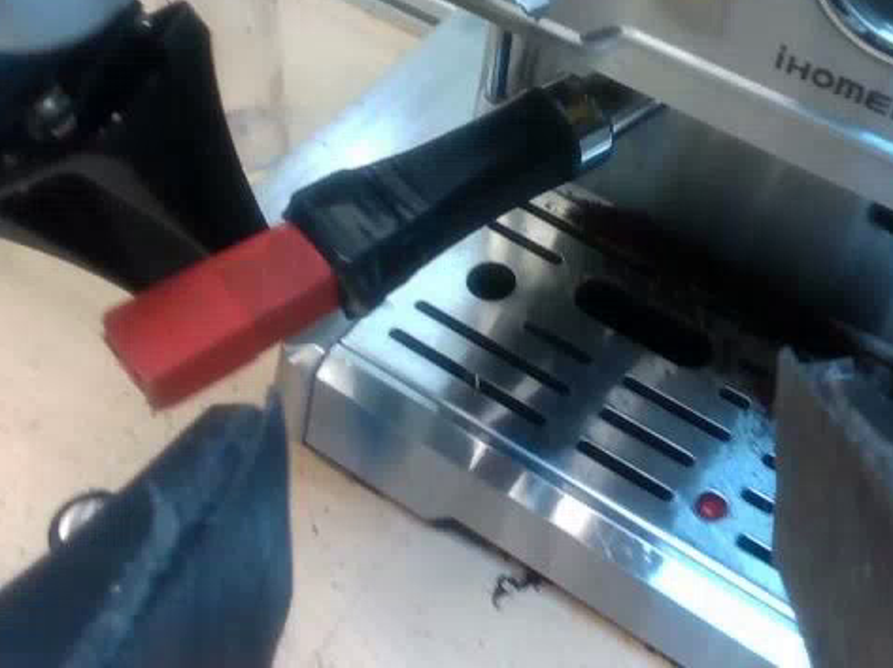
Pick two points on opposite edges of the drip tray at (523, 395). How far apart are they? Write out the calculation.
True size ≈ 11.2 cm
Edges: (530, 564), (694, 304)
Size in the image = √((694 - 530)² + (564 - 304)²) = 307 px
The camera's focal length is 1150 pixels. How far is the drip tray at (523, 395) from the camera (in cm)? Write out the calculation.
Depth = focal length × true size / size in the image = 1150 × 11.2 / 307 = 42.0 cm
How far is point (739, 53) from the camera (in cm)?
23.5
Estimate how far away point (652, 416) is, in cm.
39.9
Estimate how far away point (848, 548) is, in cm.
10.4
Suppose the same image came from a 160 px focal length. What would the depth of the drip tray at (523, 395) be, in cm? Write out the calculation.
Depth = focal length × true size / size in the image = 160 × 11.2 / 307 = 5.8 cm
